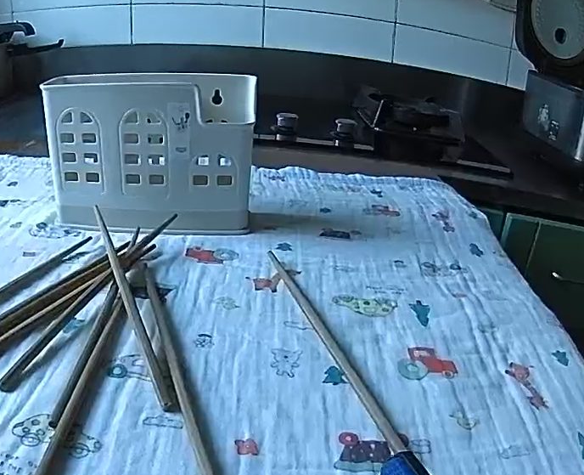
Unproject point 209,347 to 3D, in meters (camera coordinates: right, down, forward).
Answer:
(-0.053, 0.072, 0.334)

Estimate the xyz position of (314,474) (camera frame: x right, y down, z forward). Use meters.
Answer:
(0.016, 0.120, 0.251)

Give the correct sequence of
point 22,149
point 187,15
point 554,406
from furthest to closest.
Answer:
point 187,15
point 22,149
point 554,406

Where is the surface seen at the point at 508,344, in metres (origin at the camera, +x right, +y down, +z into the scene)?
(0.176, 0.077, 0.386)

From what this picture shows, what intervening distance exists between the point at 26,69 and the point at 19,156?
694 millimetres

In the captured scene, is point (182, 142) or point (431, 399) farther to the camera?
point (182, 142)

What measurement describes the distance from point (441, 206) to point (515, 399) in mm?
356

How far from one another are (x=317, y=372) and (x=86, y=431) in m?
0.15

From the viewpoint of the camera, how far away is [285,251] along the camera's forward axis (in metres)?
0.48

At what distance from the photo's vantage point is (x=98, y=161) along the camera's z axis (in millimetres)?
457

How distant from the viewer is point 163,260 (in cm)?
43.4

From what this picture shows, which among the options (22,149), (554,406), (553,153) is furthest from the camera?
(553,153)

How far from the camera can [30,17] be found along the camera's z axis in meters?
1.19

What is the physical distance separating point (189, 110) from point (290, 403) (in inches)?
10.55

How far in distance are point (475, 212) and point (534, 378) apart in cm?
33.4

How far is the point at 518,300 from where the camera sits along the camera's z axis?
0.45 m

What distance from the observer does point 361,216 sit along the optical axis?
58.3 cm

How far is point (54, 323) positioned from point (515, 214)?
0.79 metres

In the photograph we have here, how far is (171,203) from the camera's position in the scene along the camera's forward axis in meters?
0.48

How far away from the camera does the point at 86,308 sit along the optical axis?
356mm

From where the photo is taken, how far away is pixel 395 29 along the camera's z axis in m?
1.26

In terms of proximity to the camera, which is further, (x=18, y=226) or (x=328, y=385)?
(x=18, y=226)

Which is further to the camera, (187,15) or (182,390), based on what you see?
(187,15)
